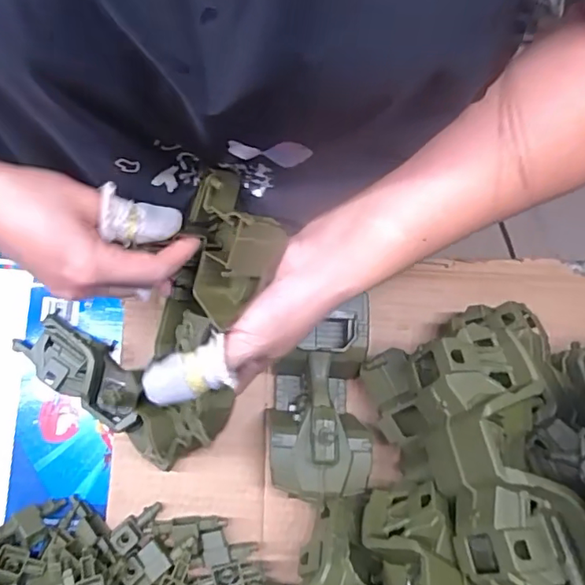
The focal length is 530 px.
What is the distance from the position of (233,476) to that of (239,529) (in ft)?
0.138

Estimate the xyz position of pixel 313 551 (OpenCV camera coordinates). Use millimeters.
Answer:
(11, 195, 414)

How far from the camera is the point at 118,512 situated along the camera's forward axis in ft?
1.440

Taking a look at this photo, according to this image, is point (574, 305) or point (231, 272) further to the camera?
point (574, 305)

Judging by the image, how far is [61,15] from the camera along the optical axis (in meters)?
0.162

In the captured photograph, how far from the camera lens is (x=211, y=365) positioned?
0.949 feet

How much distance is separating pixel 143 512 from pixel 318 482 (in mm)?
151

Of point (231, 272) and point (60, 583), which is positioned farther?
point (60, 583)

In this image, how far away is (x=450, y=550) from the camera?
1.207 ft

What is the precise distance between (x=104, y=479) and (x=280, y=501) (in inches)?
6.07

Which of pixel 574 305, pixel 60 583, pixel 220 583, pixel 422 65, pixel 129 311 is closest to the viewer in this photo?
pixel 422 65

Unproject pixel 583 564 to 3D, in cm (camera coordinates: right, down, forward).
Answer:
(15.5, 15.0, 33.2)

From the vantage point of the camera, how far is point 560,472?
15.69 inches

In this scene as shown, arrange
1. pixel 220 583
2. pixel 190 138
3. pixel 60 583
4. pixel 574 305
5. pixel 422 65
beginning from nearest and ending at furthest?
pixel 422 65 → pixel 190 138 → pixel 60 583 → pixel 220 583 → pixel 574 305

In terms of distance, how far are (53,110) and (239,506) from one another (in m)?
0.362

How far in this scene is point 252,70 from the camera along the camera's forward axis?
0.598 feet

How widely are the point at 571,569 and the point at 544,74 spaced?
0.265 metres

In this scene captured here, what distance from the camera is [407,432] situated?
436mm

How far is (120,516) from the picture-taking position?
43.9 cm

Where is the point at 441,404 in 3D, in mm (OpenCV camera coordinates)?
(95, 75, 382)

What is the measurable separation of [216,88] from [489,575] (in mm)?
314

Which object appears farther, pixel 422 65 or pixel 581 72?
pixel 581 72

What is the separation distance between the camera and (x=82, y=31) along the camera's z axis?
0.169 m
